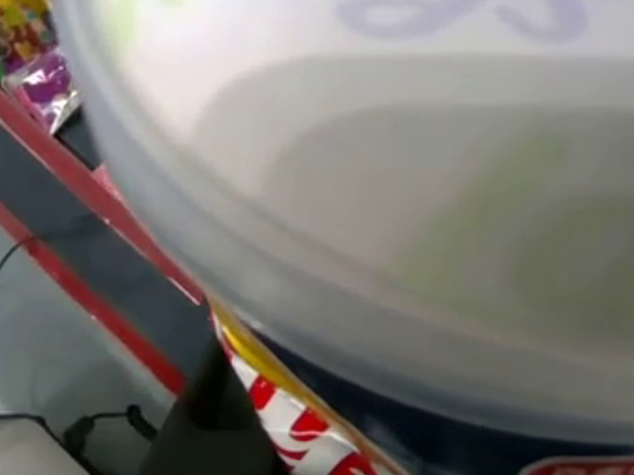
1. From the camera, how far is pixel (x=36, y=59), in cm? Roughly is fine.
80 cm
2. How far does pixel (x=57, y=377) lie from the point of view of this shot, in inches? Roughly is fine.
43 in
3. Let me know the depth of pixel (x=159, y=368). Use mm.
1060 mm
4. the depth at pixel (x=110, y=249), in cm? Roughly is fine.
112 cm
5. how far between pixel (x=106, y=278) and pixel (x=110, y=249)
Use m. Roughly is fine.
0.05 m
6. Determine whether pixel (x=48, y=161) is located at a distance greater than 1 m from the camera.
no
